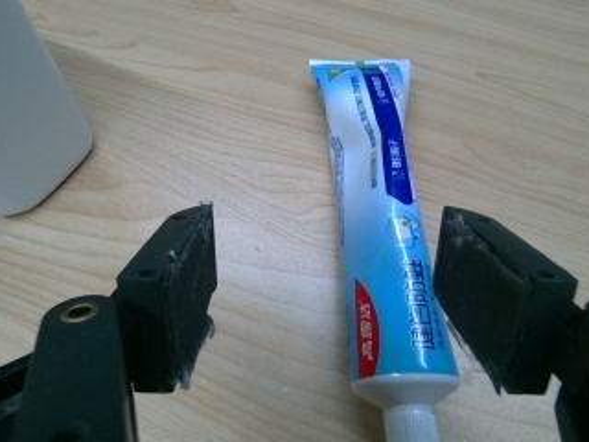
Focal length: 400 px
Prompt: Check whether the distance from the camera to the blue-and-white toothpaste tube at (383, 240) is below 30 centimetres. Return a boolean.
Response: True

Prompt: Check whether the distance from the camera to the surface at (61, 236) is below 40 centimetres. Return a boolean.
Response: True

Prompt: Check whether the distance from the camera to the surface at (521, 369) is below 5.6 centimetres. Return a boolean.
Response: False

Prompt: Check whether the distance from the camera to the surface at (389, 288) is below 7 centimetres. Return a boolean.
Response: False

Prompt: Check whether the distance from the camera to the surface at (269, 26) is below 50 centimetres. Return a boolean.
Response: True

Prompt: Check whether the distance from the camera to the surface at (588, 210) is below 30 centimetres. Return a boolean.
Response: True

